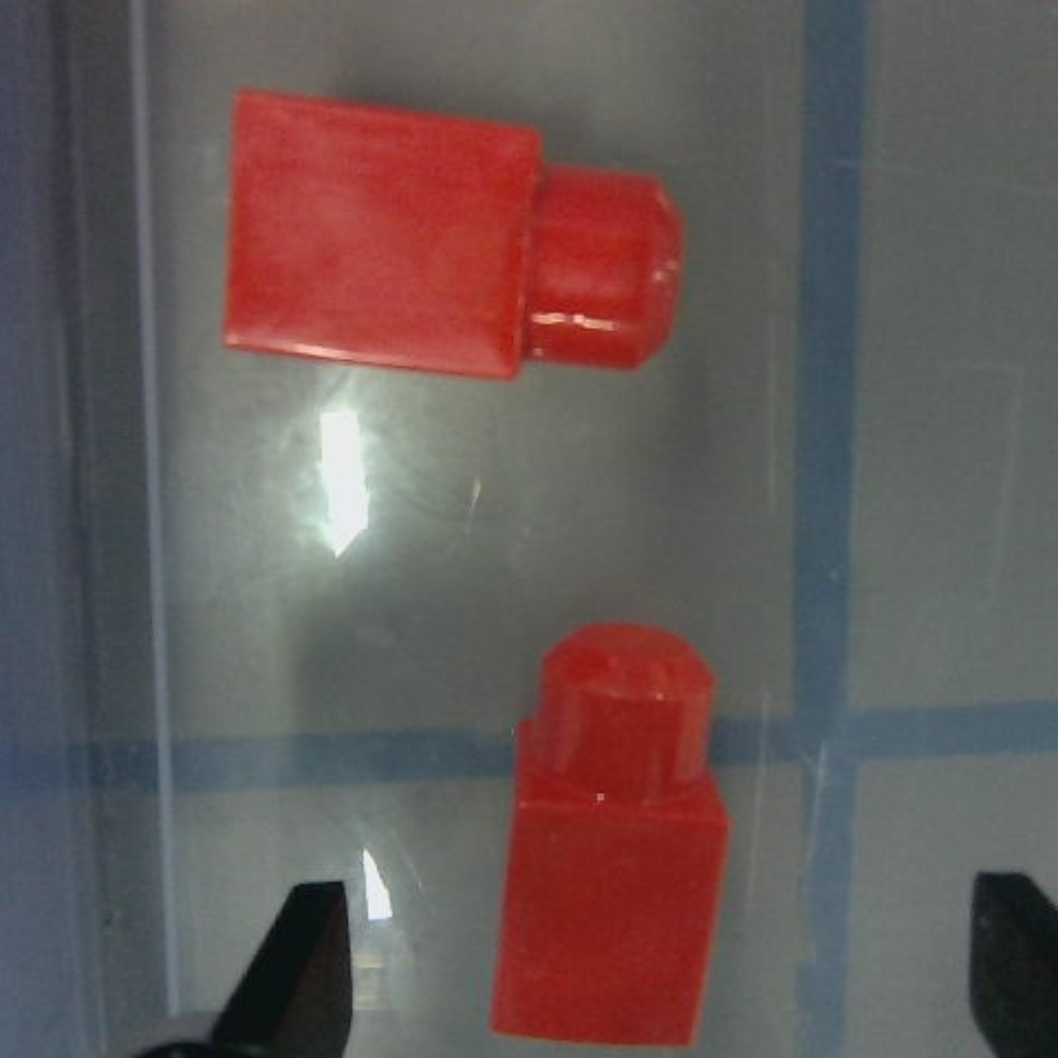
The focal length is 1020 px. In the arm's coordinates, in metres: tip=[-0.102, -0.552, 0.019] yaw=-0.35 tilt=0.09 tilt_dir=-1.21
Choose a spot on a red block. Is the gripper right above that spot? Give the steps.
Red block: pixel (607, 869)
Spot straight below the gripper: (653, 899)
Gap right in the picture ≈ -0.009 m
Gap up in the picture ≈ 0.012 m
Picture right, in the arm's axes = (cos(yaw), sin(yaw)) = (cos(-0.35), sin(-0.35)) = (0.939, -0.343)
Picture up, in the arm's axes = (-sin(yaw), cos(yaw)) = (0.343, 0.939)
Move = gap right × picture right + gap up × picture up = -0.009 × (0.939, -0.343) + 0.012 × (0.343, 0.939) = (-0.004, 0.014) m
Target = tip + move = (-0.102, -0.552) + (-0.004, 0.014) = (-0.106, -0.538) m
Length of the move = √((-0.004)² + 0.014²) = 0.015 m
Lined up (within 0.02 m)? 0.015 < 0.02, so yes
